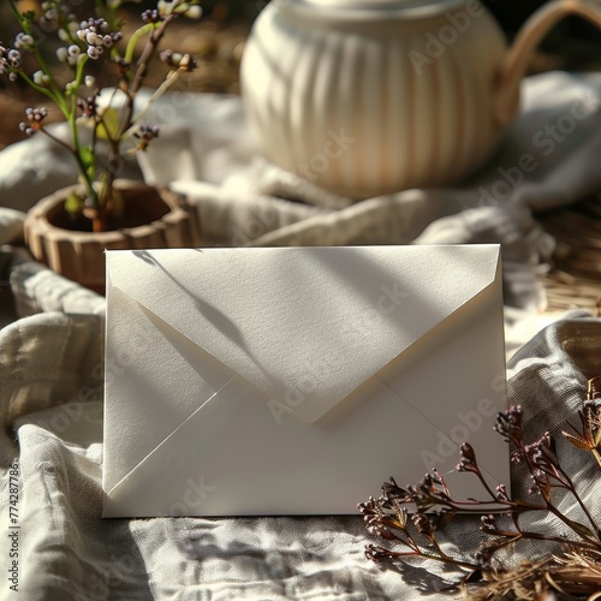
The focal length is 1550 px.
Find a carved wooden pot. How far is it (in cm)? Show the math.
Pixel: (128, 233)
Edges: (28, 245), (195, 215)
Size in pixels = √((195 − 28)² + (245 − 215)²) = 170 px
Real size ≈ 8.6 cm
Depth = focal length × real size ÷ size in pixels = 1550 × 8.6 ÷ 170 = 78.4 cm
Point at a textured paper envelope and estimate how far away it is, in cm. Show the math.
Pixel: (298, 375)
Edges: (107, 400), (500, 350)
Size in pixels = √((500 − 107)² + (400 − 350)²) = 396 px
Real size ≈ 16.5 cm
Depth = focal length × real size ÷ size in pixels = 1550 × 16.5 ÷ 396 = 64.6 cm
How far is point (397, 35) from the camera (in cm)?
88.8
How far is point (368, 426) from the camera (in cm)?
64.3
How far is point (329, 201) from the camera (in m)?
0.94
